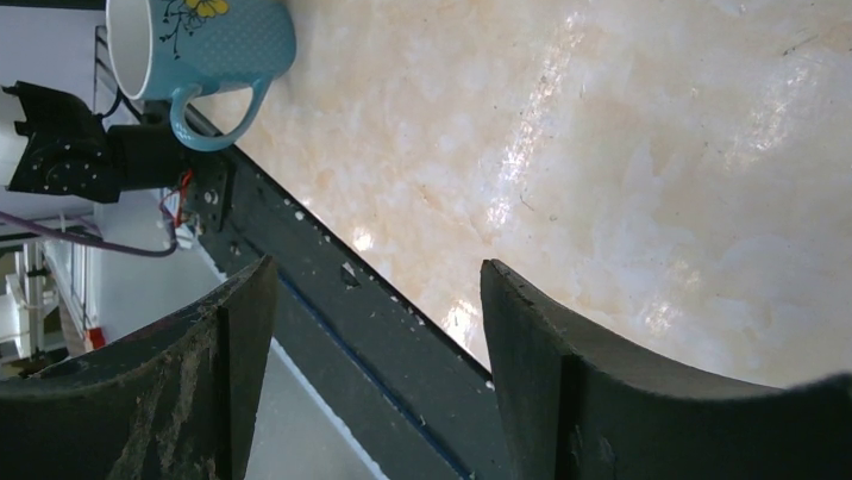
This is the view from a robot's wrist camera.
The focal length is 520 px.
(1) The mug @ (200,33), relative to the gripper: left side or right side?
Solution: left
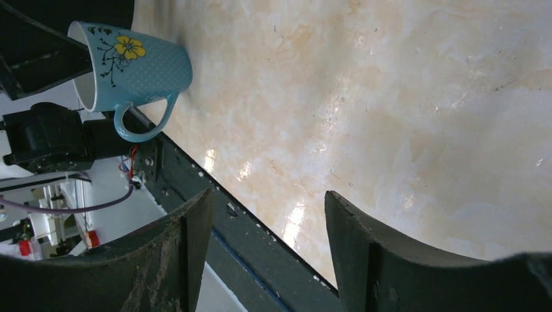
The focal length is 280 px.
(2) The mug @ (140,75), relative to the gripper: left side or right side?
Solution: left
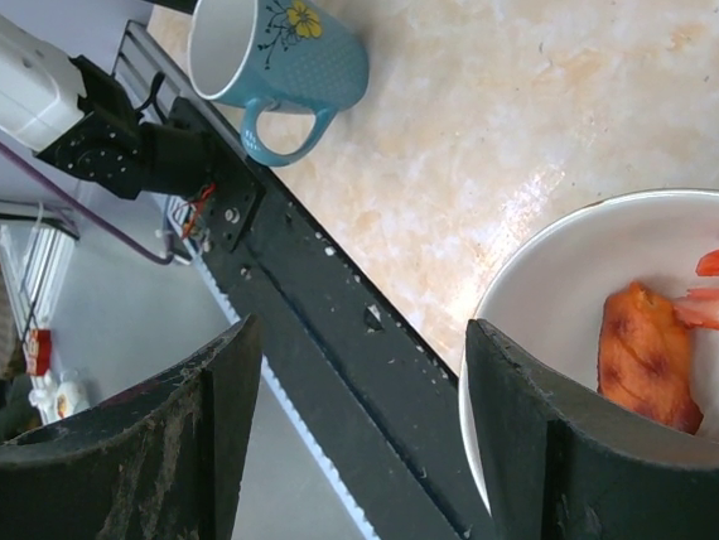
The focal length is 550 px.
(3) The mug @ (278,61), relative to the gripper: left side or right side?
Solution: left
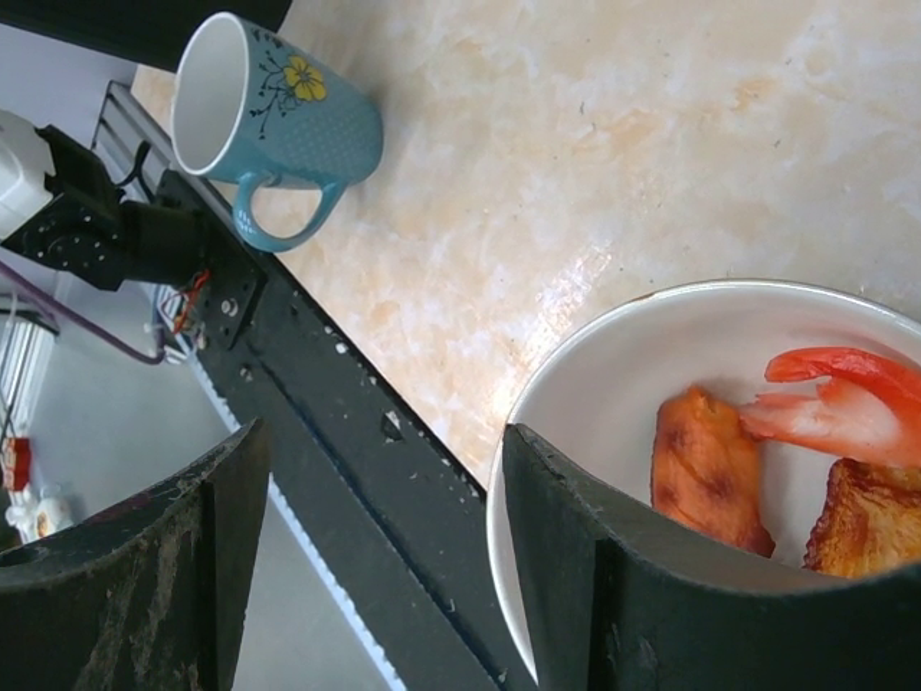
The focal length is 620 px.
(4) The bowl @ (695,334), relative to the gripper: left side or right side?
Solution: right
